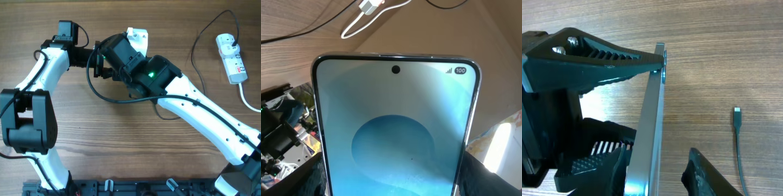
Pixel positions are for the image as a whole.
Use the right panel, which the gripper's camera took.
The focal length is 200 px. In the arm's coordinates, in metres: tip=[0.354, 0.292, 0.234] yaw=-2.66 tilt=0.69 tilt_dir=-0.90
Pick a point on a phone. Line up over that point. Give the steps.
Phone: pixel (648, 120)
Spot straight below the gripper: (656, 157)
Error right in the image ≈ -0.003 m
Error up in the image ≈ 0.016 m
Image right, in the arm's axes = (cos(yaw), sin(yaw)) = (cos(-2.66), sin(-2.66)) = (-0.886, -0.463)
Image up, in the arm's axes = (-sin(yaw), cos(yaw)) = (0.463, -0.886)
Move = error right × image right + error up × image up = -0.003 × (-0.886, -0.463) + 0.016 × (0.463, -0.886) = (0.010, -0.013) m
Goal = tip + move = (0.354, 0.292) + (0.010, -0.013) = (0.364, 0.279) m
Distance to move = √(0.010² + (-0.013)²) = 0.016 m
Already lined up (within 0.02 m)? 0.016 < 0.02, so yes
